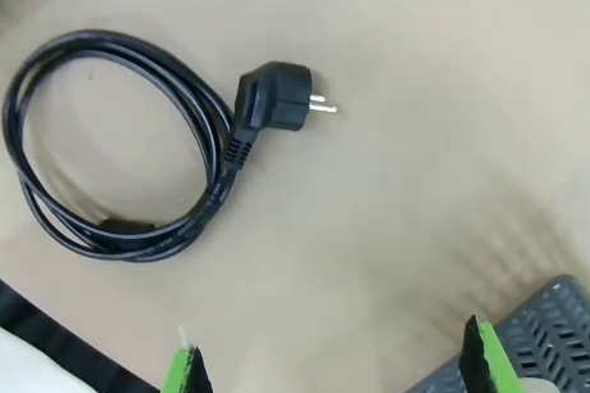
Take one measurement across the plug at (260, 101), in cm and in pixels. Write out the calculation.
Physical span ≈ 3.4 cm
Edges: (244, 74), (275, 127)
Span in pixels = √((275 − 244)² + (127 − 74)²) = 61 px
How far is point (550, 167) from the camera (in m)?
0.262
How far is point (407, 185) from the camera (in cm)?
28.3
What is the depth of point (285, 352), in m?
0.359
